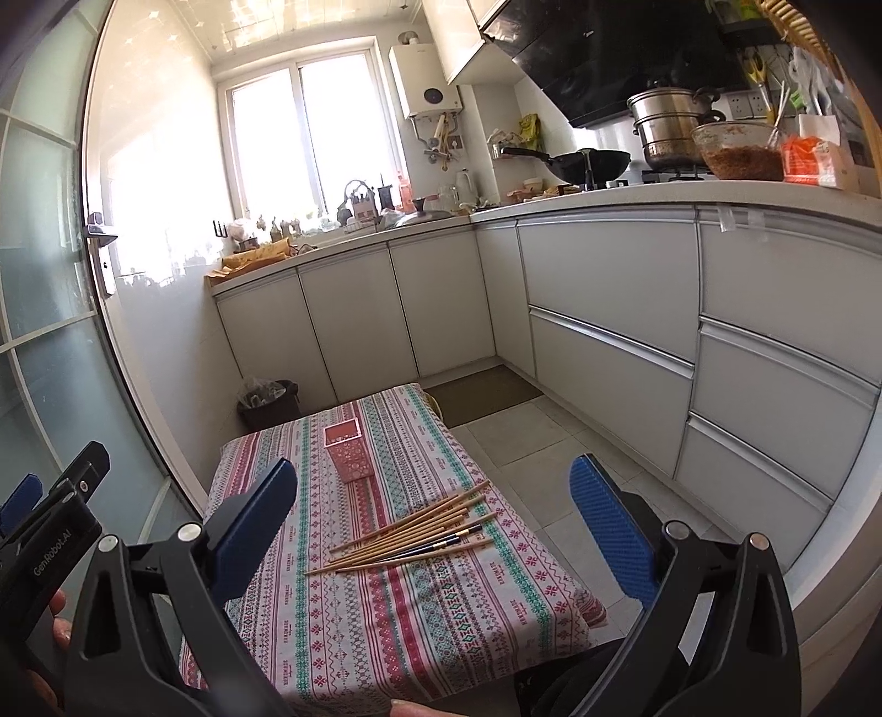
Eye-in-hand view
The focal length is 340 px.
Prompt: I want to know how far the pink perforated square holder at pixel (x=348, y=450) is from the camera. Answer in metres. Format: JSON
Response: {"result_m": 0.623}

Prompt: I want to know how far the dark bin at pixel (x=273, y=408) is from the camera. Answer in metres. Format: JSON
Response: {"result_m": 1.194}

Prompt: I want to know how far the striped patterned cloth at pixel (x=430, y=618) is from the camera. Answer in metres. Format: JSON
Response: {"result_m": 0.343}

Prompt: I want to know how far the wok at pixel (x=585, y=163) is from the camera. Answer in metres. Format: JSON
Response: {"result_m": 0.828}

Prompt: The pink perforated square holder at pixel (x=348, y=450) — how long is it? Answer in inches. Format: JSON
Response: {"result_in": 4.9}

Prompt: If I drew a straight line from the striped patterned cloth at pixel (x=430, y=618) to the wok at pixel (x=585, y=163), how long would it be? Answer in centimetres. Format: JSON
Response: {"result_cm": 114.8}

